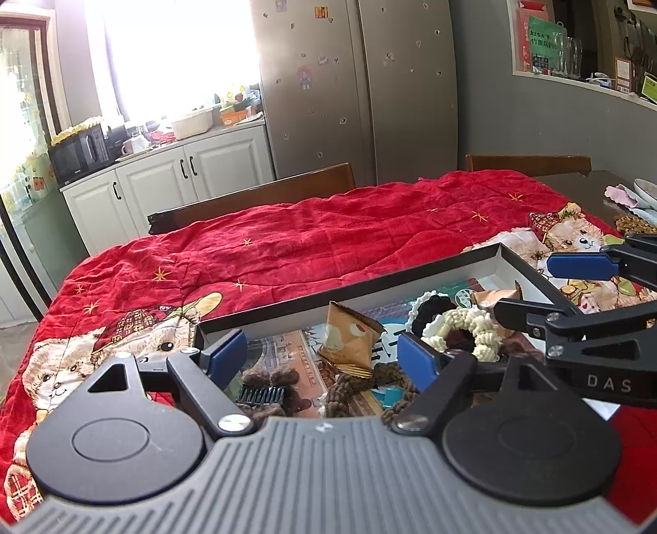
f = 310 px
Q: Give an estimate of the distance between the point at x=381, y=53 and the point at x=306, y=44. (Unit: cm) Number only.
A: 32.4
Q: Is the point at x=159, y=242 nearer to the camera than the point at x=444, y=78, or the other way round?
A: point at x=159, y=242
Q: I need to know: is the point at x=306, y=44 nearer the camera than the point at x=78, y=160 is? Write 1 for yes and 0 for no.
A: 1
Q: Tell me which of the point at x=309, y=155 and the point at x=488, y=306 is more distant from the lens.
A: point at x=309, y=155
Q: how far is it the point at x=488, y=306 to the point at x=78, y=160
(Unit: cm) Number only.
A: 204.0
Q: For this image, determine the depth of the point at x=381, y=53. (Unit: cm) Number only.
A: 107.7
